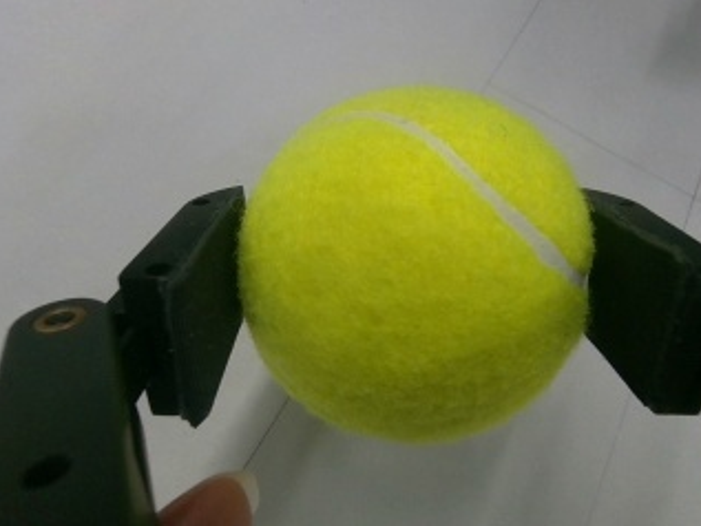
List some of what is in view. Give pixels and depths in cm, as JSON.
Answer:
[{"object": "tennis ball", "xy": [412, 264], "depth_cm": 7.8}]

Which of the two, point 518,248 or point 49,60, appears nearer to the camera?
point 518,248

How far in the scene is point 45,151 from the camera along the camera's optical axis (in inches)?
6.27

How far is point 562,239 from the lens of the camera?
0.274ft

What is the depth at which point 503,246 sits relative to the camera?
7.8 centimetres

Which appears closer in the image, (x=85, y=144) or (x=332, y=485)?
(x=332, y=485)

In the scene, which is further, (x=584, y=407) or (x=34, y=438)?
(x=584, y=407)

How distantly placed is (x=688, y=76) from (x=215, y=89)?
205 mm

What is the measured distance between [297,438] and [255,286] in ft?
0.200

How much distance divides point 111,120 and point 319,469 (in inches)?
5.20

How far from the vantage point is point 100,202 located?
0.155 m

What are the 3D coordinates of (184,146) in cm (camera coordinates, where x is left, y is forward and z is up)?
(5.6, 16.5, 3.9)

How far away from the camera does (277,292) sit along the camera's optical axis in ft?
0.289

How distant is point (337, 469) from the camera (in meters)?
0.132

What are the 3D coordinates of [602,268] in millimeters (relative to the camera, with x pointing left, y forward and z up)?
(-51, 94, -1)

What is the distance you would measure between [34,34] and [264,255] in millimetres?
152

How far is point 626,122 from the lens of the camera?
19.3cm

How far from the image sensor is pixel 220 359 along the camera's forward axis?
0.094 meters
